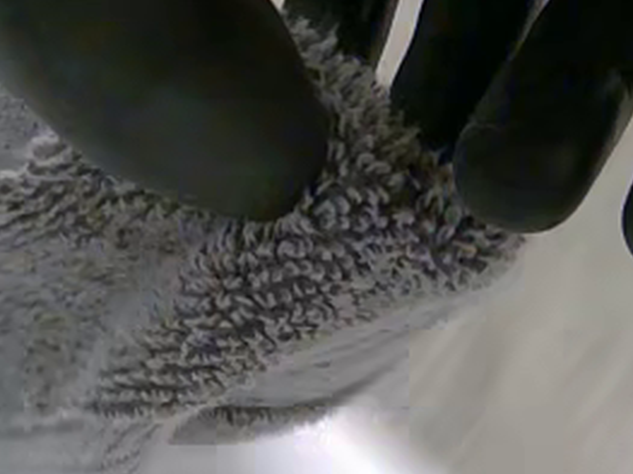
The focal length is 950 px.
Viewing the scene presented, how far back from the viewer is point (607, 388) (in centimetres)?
56.2

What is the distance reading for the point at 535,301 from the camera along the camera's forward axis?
59.7 cm

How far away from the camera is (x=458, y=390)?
618 mm

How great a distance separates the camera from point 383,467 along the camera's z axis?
63.0cm

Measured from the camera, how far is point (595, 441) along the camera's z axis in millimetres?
561

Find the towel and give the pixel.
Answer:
(123, 316)

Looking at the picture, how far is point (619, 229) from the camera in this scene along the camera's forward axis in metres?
0.573

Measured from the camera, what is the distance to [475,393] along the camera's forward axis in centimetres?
61.1
